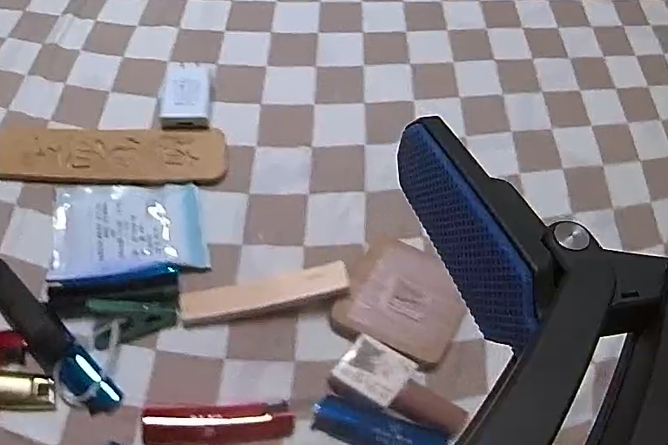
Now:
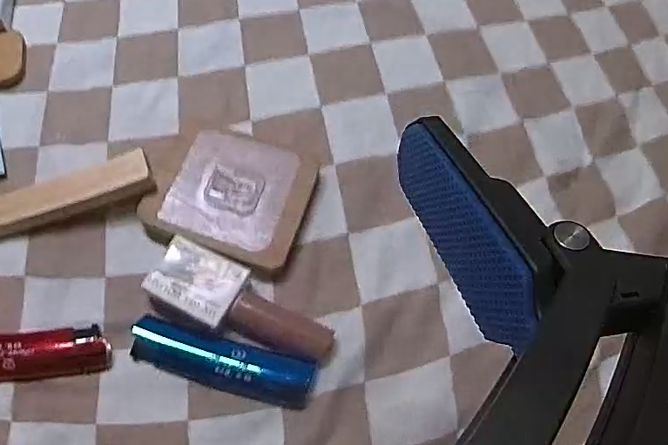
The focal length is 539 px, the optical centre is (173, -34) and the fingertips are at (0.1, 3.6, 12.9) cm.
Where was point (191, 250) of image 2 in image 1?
[374, 346]
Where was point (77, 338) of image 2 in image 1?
[268, 412]
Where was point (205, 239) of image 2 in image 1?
[386, 337]
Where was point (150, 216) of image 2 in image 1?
[341, 316]
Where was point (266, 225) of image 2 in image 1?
[432, 329]
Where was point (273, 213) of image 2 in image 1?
[438, 319]
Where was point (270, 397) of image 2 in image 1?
out of view
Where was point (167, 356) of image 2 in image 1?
[340, 427]
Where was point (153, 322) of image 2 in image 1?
[333, 401]
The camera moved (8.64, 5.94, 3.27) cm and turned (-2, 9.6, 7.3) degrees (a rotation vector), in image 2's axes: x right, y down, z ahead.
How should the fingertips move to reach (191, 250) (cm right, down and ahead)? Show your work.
In image 1: (374, 346)
Lens distortion: too large to triangulate
Depth by eye: about 21.3 cm
Right of the camera: about 0.8 cm
Down from the camera: about 12.4 cm
From the fingertips = (right, down, depth) - fingertips = (0.8, 12.4, 21.3) - (0.1, 3.6, 12.9) = (0.7, 8.8, 8.4) cm
Between the fingers? no
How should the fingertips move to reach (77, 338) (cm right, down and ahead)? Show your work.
In image 1: (268, 412)
Lens distortion: too large to triangulate
Depth by eye: about 19.2 cm
Right of the camera: about -4.2 cm
Down from the camera: about 16.3 cm
From the fingertips = (right, down, depth) - fingertips = (-4.2, 16.3, 19.2) - (0.1, 3.6, 12.9) = (-4.3, 12.7, 6.3) cm
Between the fingers? no
